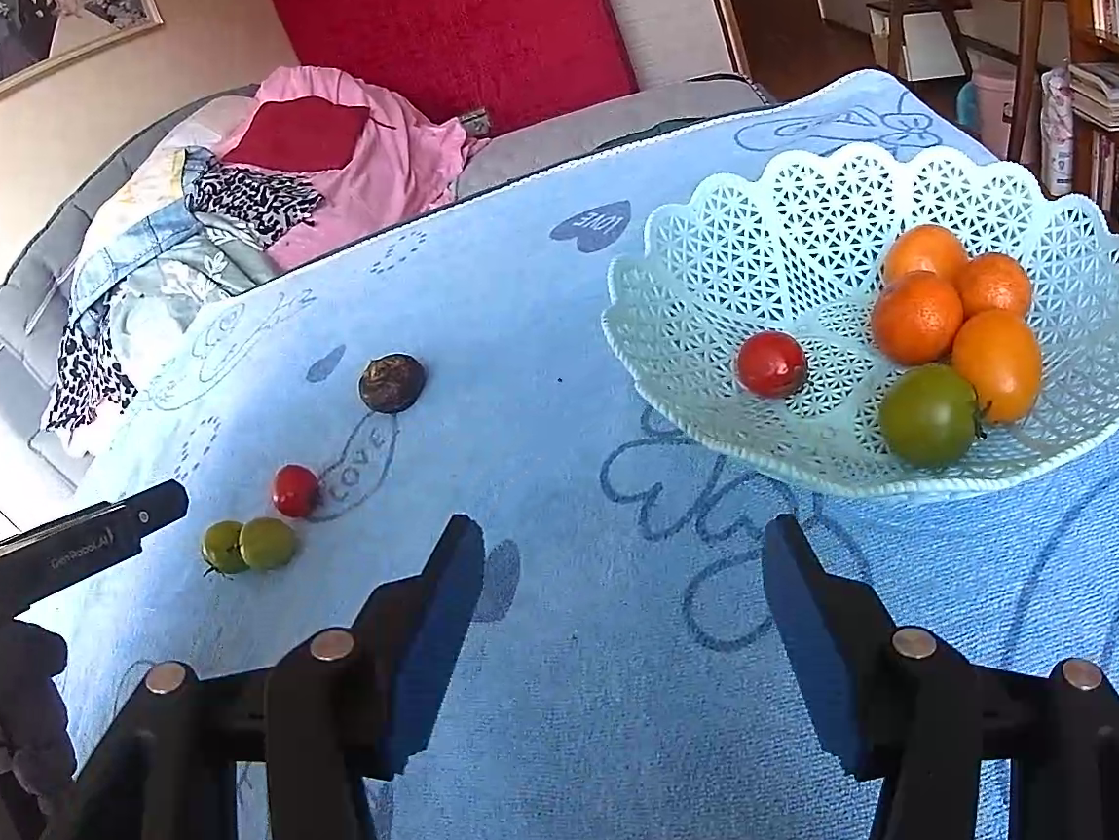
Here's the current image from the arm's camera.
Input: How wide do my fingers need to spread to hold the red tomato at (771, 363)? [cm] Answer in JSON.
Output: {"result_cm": 2.9}
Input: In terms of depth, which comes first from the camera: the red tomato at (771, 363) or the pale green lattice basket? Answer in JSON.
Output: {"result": "red tomato"}
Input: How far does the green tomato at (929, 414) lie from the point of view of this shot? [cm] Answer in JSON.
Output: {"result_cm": 17.4}
